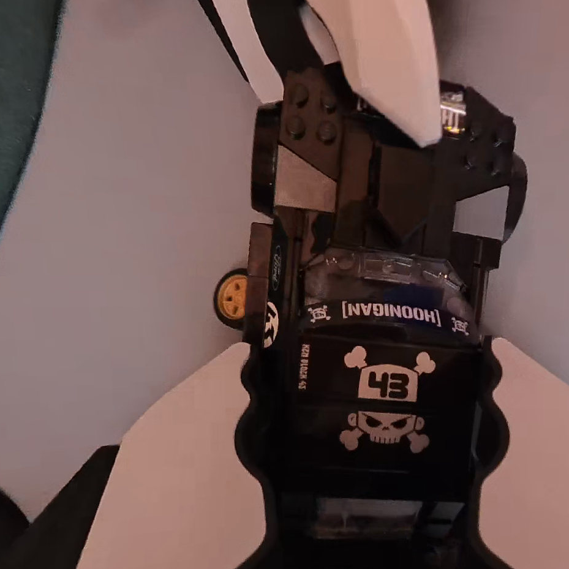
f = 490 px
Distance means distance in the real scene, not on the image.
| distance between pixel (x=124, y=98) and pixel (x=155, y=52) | 2.7 cm |
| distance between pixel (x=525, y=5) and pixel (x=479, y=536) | 19.0 cm |
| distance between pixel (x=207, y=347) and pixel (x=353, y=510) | 11.7 cm |
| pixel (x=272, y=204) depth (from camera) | 14.4 cm |
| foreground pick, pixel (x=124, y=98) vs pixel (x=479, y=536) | Pixel (x=479, y=536) |
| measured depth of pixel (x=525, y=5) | 18.4 cm |
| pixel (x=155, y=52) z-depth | 28.2 cm |
